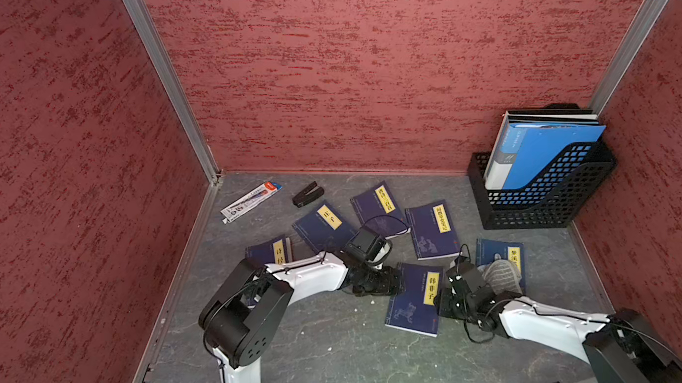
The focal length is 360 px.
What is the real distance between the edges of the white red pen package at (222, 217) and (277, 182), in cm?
20.6
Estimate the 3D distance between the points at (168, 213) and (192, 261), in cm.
15.2
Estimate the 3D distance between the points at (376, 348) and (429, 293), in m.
0.19
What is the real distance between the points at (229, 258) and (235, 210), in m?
0.17
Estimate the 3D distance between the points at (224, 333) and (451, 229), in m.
0.73
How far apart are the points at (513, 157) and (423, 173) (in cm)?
35.0
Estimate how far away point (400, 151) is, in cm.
119.6
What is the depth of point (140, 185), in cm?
88.1
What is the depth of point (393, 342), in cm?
87.8
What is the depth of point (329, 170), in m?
1.27
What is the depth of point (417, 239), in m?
1.05
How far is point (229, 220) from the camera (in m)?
1.09
